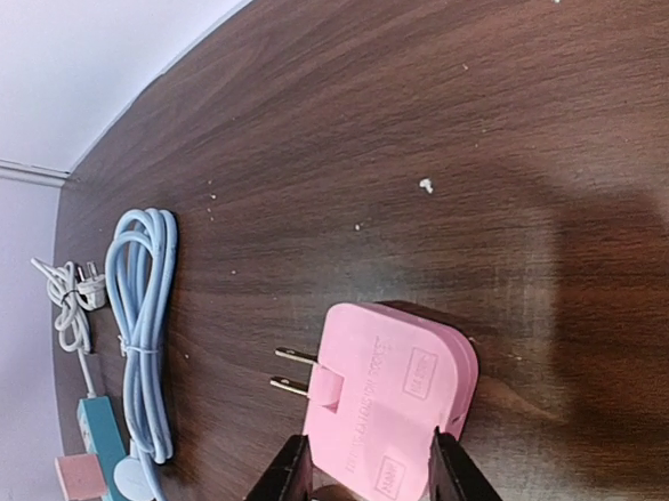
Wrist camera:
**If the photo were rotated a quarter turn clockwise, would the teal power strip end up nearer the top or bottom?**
top

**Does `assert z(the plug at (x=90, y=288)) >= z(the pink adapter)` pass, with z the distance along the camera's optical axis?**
yes

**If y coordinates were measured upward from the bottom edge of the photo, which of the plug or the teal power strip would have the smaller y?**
the teal power strip

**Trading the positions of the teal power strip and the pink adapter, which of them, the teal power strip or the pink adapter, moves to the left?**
the pink adapter

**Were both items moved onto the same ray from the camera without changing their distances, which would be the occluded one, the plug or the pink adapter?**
the plug

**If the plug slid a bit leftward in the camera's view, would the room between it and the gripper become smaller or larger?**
larger

